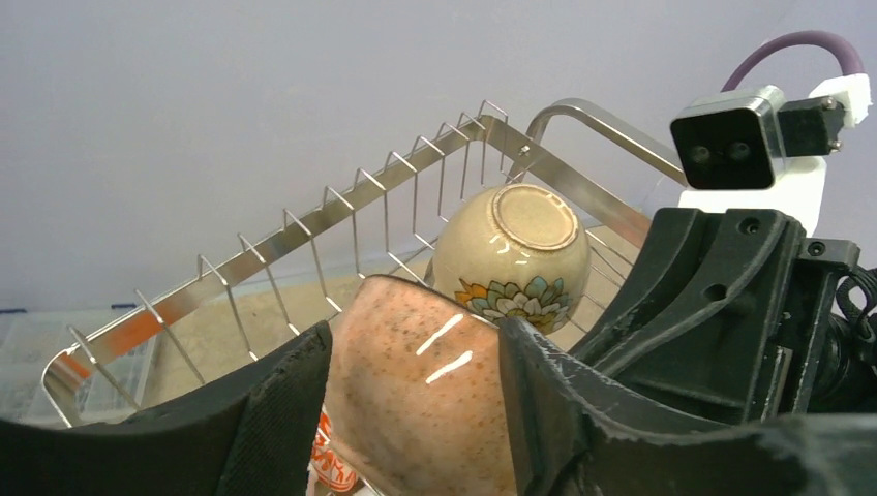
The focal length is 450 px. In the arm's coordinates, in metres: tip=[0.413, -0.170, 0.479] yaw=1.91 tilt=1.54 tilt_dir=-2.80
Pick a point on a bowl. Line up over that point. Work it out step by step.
Bowl: pixel (415, 407)
Where the gripper would land: (419, 336)
Error right in the picture ≈ 0.000 m
Error up in the picture ≈ -0.021 m
Picture right, in the arm's axes = (cos(yaw), sin(yaw)) = (cos(1.91), sin(1.91)) = (-0.333, 0.943)
Picture up, in the arm's axes = (-sin(yaw), cos(yaw)) = (-0.943, -0.333)
Move = error right × picture right + error up × picture up = 0.000 × (-0.333, 0.943) + (-0.021) × (-0.943, -0.333) = (0.020, 0.007) m
Goal = tip + move = (0.413, -0.170) + (0.020, 0.007) = (0.433, -0.163) m
Length of the move = √(0.020² + 0.007²) = 0.021 m
Lined up already (within 0.02 m)? 0.021 ≥ 0.02, so no
